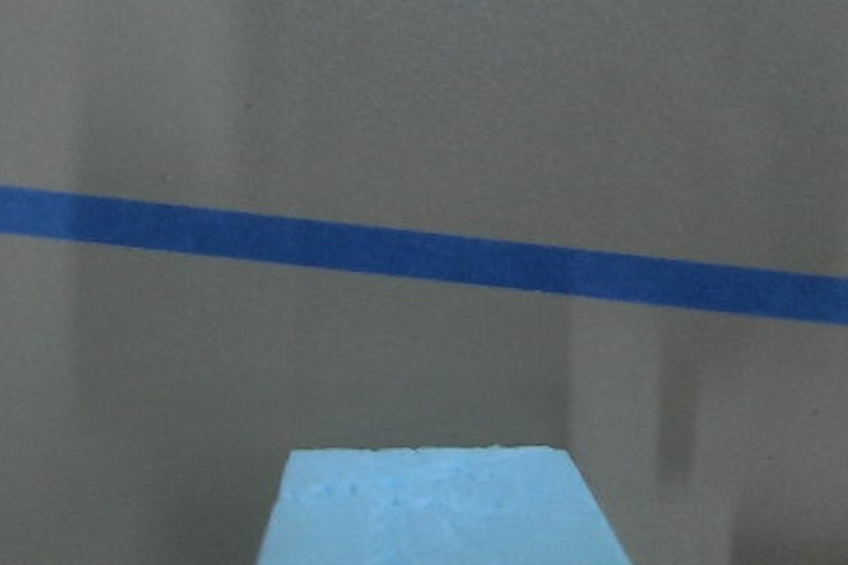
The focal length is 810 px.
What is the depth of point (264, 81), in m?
0.168
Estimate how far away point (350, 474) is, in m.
0.155
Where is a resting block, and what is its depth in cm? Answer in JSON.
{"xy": [439, 527], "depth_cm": 13.5}
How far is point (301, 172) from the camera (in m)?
0.170
